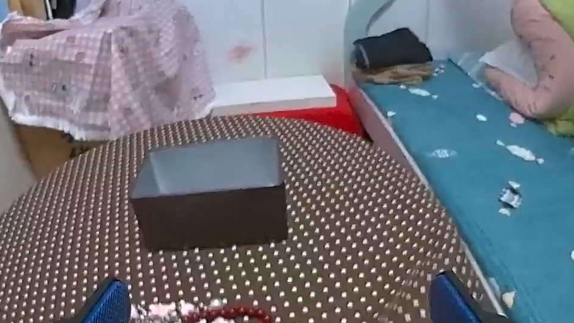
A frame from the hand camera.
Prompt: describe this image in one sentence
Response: An open box sits on a table with a patterned cloth, next to a bed, with gripper tips visible at the bottom edge.

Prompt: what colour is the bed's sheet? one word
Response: Teal

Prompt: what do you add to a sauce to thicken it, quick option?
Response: a cornstarch slurry

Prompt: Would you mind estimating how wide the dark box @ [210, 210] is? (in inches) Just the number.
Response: 5.6

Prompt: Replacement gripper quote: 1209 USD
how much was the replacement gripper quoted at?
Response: The replacement gripper was quoted at 1209 USD.

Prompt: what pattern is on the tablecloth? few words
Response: small light dots on brown

